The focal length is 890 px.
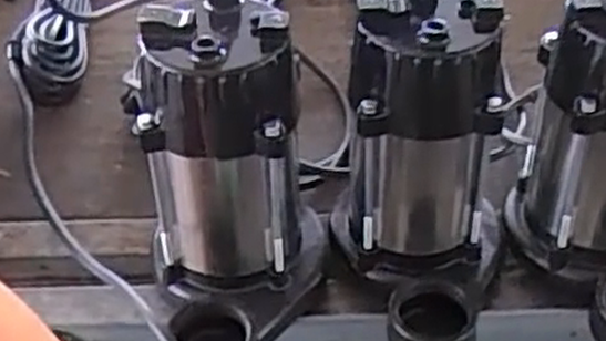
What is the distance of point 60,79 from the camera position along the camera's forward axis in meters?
0.759

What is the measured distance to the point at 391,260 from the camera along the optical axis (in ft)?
1.963

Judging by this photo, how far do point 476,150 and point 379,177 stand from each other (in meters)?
0.064

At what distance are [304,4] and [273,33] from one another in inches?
15.57

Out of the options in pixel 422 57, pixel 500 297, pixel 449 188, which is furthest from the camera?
pixel 500 297

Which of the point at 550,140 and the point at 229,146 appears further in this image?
the point at 550,140

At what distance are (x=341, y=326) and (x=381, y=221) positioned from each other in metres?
0.080

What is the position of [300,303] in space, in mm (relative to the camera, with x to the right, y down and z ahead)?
(-1, 90, 603)

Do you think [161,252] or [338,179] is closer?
[161,252]

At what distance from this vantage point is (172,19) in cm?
49.5

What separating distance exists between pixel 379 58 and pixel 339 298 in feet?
0.611

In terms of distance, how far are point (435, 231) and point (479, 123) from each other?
0.326 ft

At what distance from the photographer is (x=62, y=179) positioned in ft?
2.326

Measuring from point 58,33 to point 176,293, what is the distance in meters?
0.291

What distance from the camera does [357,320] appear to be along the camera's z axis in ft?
1.986

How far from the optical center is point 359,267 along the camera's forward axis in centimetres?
60.3

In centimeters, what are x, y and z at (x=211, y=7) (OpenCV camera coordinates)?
(-5.3, -9.5, 51.3)

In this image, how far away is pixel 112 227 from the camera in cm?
66.9

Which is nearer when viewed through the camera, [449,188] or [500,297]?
[449,188]

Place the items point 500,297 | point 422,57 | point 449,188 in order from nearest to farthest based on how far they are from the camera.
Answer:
point 422,57
point 449,188
point 500,297

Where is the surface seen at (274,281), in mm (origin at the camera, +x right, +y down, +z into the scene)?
(-18, 72, 579)

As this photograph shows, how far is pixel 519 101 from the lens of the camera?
2.361ft

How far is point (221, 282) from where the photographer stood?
0.579m
